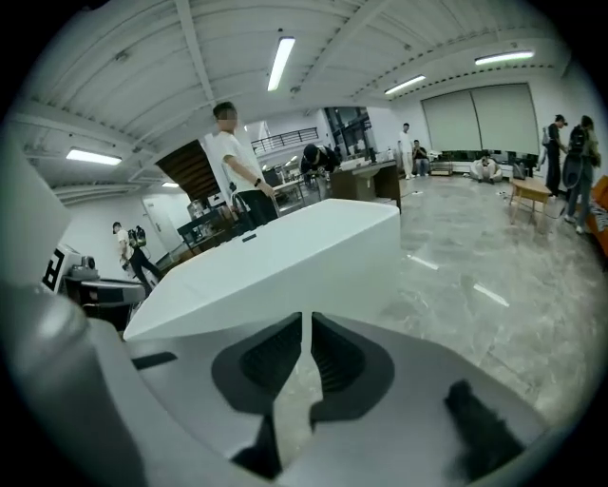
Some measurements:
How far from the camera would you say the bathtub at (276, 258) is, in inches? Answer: about 21.4 inches
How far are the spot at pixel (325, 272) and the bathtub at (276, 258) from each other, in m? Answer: about 0.192 meters
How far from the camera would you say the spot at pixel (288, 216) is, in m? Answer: about 1.150 meters
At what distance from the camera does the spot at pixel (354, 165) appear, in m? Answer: about 1.436 meters
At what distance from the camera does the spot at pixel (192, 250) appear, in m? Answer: about 2.768 meters
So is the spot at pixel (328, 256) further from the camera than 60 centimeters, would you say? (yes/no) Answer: no
